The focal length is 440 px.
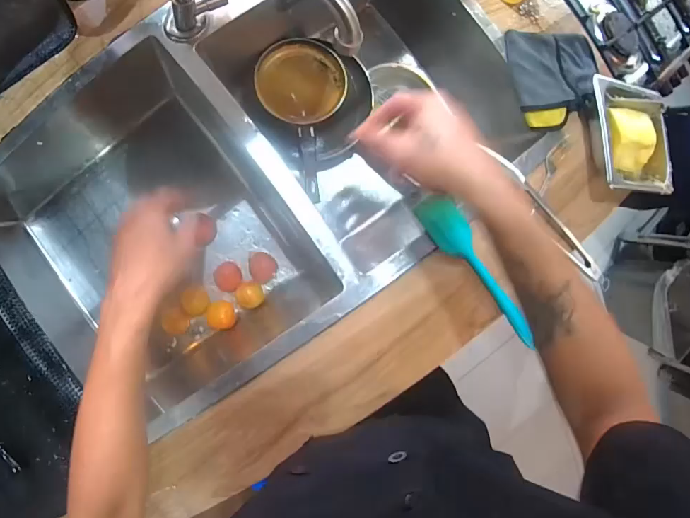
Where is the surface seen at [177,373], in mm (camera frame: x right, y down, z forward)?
(-315, 221, 768)

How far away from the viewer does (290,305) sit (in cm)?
71.0

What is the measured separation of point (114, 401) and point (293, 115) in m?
0.497

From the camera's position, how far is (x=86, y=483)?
322 millimetres

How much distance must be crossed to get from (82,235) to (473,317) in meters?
0.633

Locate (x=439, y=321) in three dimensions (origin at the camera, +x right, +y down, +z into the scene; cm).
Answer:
(12.5, 7.9, 55.8)

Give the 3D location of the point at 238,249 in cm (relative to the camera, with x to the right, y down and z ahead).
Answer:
(-17.1, -1.5, 68.8)

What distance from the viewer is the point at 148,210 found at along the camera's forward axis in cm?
44.5

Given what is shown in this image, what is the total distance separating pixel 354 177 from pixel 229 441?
0.451m

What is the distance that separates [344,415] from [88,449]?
320mm

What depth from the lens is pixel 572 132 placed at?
575mm

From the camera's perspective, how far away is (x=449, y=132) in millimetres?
367

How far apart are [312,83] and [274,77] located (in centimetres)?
6.3

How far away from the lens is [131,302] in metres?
0.388

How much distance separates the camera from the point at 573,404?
13.92 inches

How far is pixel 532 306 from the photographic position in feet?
1.207

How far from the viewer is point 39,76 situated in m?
0.424
